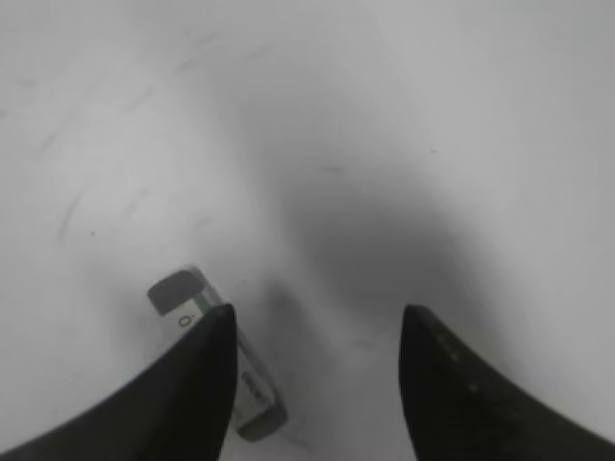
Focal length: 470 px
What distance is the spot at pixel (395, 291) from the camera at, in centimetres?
About 18.3 centimetres
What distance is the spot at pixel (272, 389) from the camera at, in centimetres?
About 17.6 centimetres
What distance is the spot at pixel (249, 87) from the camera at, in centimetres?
About 17.7 centimetres
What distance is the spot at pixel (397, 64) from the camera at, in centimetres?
About 18.4 centimetres
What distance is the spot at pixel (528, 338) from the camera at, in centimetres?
About 19.0 centimetres
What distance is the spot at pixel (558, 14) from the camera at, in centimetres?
About 19.3 centimetres
